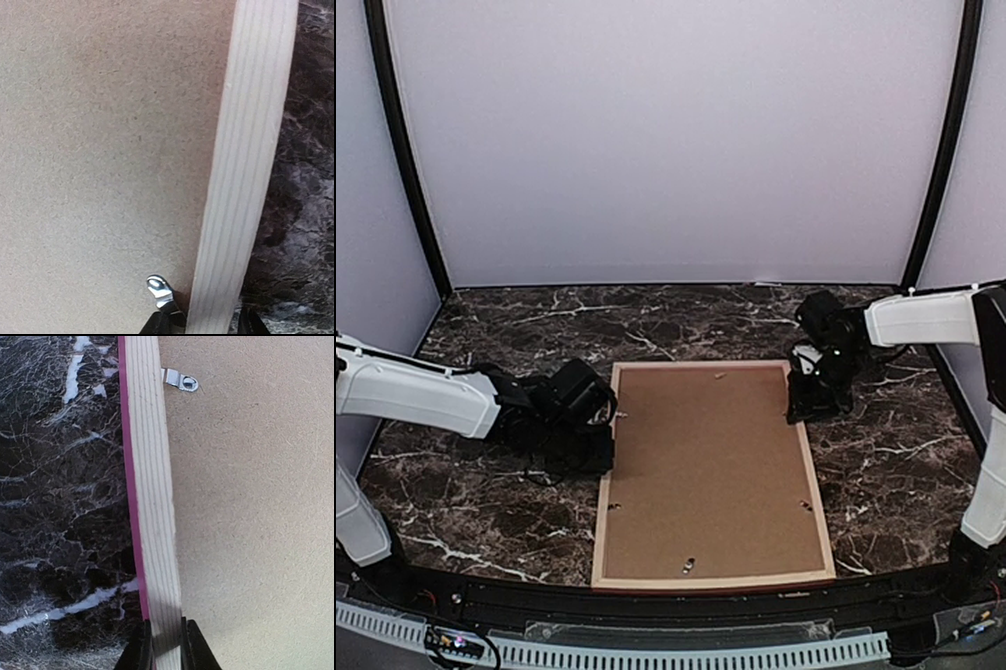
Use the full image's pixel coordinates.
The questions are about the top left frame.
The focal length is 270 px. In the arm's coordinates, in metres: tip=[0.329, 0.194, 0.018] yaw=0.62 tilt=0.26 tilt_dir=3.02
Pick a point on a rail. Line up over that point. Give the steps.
Rail: at (245, 155)
Going straight down, the gripper lands at: (204, 322)
Gap right in the picture ≈ 0.012 m
Gap up in the picture ≈ 0.064 m
Picture right, in the arm's axes = (cos(yaw), sin(yaw)) = (cos(0.62), sin(0.62)) = (0.814, 0.581)
Picture up, in the arm's axes = (-sin(yaw), cos(yaw)) = (-0.581, 0.814)
Move = gap right * picture right + gap up * picture up = 0.012 * (0.814, 0.581) + 0.064 * (-0.581, 0.814) = (-0.027, 0.059) m
Goal = tip + move = (0.329, 0.194) + (-0.027, 0.059) = (0.302, 0.253) m
Length of the move = sqrt((-0.027)^2 + 0.059^2) = 0.065 m
Lined up to begin with (within 0.02 m)? 0.065 >= 0.02, so no
